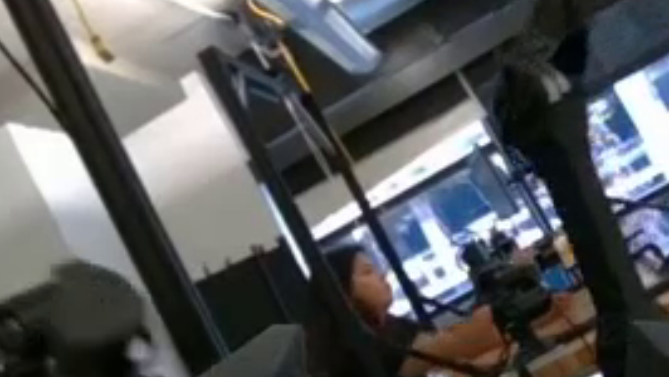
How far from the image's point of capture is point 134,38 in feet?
12.708

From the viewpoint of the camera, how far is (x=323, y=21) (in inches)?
143.52

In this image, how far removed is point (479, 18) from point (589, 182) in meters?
3.689

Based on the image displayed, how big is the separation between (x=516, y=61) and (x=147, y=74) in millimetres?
3583

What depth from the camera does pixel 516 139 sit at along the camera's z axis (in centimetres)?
71.7

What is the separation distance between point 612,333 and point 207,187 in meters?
3.522

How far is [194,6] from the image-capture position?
12.831ft

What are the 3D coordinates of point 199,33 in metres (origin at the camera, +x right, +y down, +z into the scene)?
(-0.637, -0.744, 4.054)

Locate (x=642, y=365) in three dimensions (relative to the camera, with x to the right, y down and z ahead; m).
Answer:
(0.038, 0.022, 0.096)

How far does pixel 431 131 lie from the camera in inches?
169.21

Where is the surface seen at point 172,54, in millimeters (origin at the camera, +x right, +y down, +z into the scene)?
(-775, -650, 4085)

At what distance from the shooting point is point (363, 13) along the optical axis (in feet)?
13.844

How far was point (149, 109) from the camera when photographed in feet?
13.590

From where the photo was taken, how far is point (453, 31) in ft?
14.056

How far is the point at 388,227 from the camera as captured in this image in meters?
4.153
